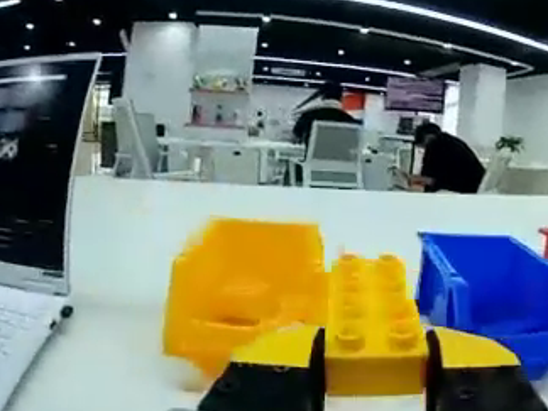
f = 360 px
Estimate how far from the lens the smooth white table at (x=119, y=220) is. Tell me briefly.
Depth: 23.6 inches.
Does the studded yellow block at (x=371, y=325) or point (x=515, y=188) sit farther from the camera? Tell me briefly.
Point (x=515, y=188) is further.
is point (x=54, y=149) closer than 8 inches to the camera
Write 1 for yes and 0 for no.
0
